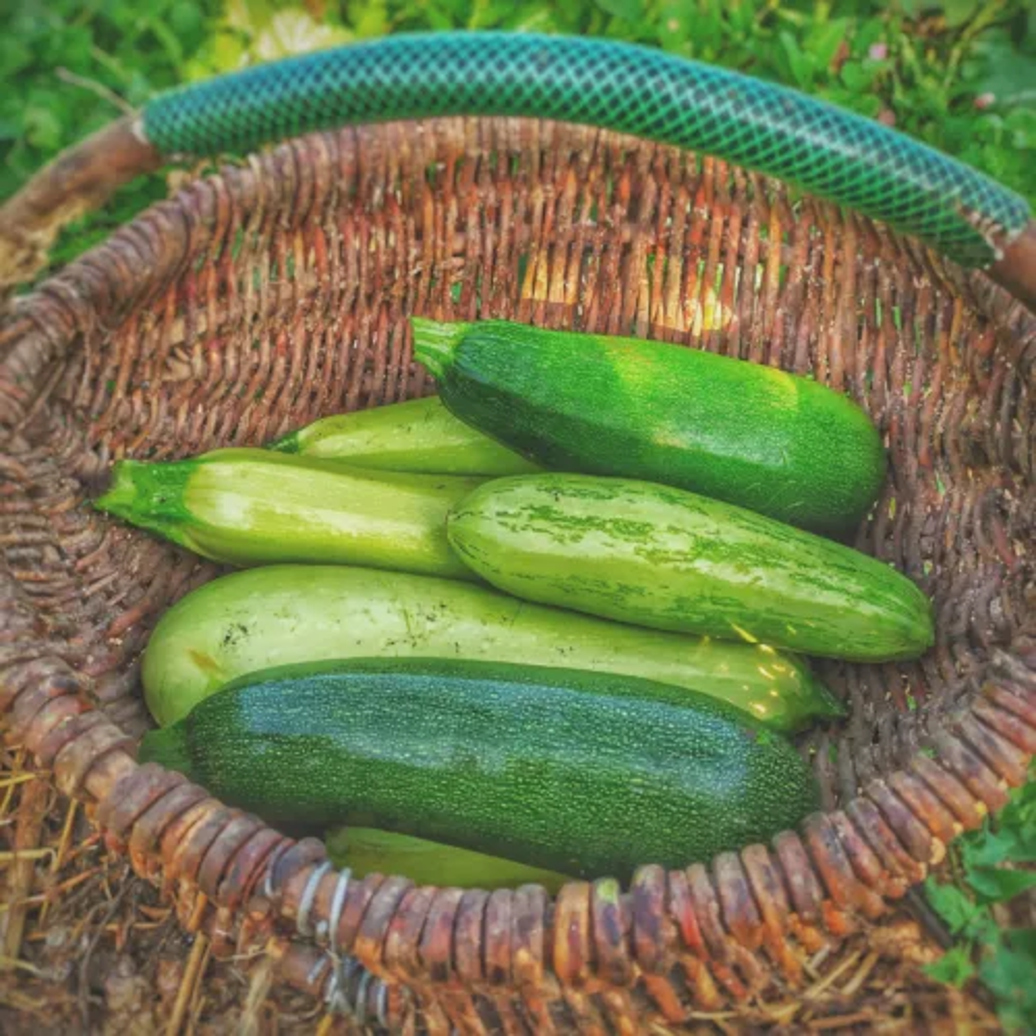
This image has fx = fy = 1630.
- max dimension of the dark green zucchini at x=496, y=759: 8.8in
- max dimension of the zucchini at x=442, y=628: 9.7in
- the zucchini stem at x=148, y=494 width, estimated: 1.0in
